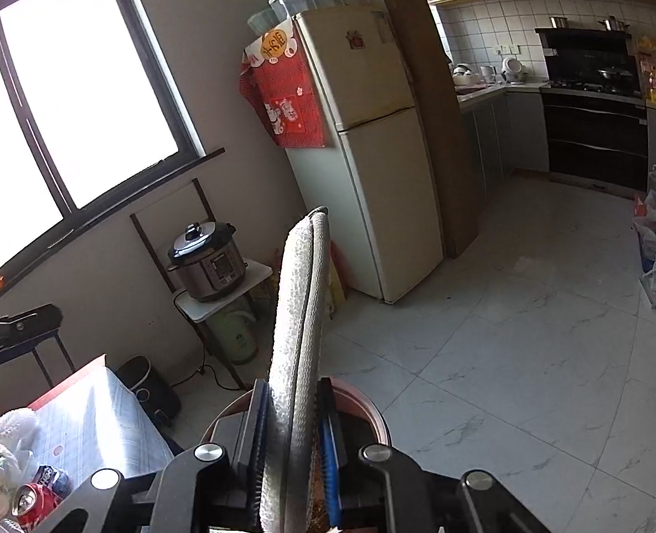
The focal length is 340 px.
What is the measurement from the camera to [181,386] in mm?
1552

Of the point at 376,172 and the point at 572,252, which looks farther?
the point at 572,252

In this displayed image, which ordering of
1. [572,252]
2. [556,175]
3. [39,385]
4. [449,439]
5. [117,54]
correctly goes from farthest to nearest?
[556,175], [572,252], [117,54], [39,385], [449,439]

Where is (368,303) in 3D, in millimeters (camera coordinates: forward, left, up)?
(1740, -211, -186)

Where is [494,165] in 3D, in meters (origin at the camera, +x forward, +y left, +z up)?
(2.398, -1.324, 0.817)

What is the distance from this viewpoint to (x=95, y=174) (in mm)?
1312

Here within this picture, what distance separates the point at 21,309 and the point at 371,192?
1621 mm

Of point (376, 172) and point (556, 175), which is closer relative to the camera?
point (376, 172)

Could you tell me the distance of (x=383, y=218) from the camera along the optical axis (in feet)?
4.816

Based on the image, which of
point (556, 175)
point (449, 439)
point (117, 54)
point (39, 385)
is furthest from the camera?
point (556, 175)

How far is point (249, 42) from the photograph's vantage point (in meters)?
1.457

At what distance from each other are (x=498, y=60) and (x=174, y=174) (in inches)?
120.19

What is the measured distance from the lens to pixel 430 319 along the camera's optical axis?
4.977 feet

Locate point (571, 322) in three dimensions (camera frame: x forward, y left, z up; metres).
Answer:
(1.213, -1.084, -0.209)

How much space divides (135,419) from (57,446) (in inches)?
7.39

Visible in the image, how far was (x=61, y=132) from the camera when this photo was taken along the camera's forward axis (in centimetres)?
114.0

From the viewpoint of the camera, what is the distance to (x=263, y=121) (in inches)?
61.41

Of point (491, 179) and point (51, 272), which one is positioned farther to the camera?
point (491, 179)

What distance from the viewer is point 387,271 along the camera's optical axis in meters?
1.564

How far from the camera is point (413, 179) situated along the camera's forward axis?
60.51 inches

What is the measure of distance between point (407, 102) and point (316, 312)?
1549 millimetres

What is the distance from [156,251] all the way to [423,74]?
5.007ft

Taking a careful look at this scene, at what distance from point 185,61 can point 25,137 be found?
844mm
